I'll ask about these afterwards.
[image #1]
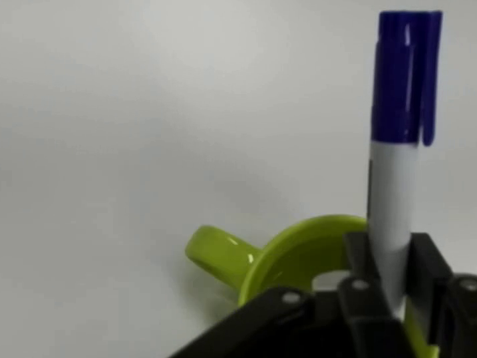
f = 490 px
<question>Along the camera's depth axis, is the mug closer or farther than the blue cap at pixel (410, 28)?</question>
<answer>farther</answer>
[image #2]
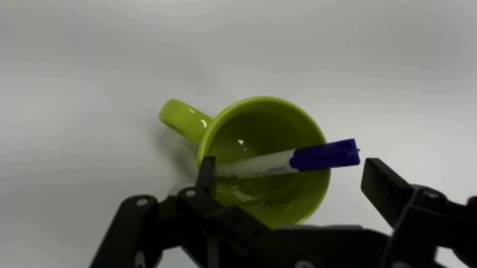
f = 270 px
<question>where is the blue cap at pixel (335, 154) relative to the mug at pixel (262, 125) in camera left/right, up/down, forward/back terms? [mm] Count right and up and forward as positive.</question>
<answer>+34, -19, -73</answer>
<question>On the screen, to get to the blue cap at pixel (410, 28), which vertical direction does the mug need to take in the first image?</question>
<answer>up</answer>
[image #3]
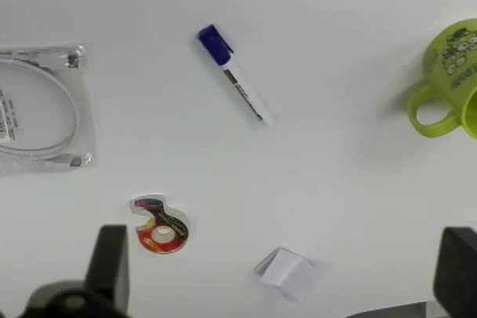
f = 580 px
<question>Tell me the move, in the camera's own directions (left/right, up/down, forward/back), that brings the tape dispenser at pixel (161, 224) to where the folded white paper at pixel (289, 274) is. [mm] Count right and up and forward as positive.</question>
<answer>+174, -75, +79</answer>
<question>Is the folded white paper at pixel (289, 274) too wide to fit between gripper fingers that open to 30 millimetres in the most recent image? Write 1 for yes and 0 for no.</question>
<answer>1</answer>
